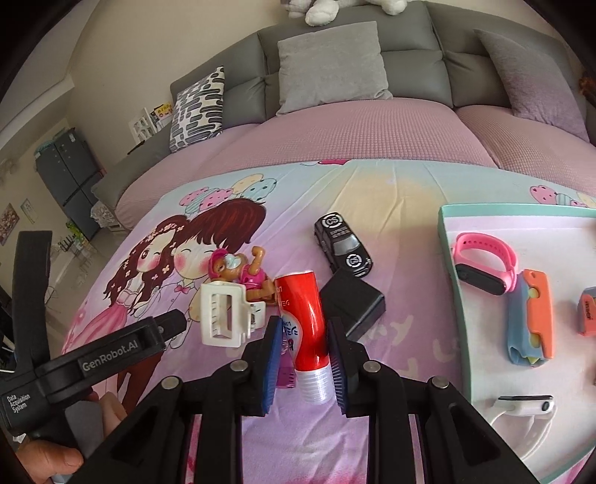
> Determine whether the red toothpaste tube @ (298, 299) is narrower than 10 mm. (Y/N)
N
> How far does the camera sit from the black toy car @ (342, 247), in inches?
7.3 in
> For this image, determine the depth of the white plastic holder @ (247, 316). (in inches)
6.3 in
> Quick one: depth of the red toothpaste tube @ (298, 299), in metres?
0.114 m
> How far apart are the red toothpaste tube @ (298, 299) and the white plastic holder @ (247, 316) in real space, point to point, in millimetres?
62 mm
